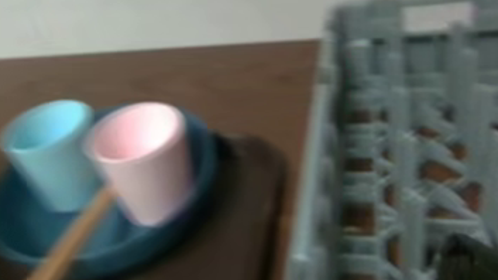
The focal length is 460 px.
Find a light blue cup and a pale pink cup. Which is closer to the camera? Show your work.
Light blue cup: pixel (52, 147), depth ≈ 37.1 cm
Pale pink cup: pixel (133, 160), depth ≈ 33.0 cm
Compare the depths: 33.0 < 37.1
Answer: pale pink cup
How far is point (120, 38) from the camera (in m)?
0.73
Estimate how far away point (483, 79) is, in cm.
44.6
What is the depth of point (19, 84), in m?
0.72
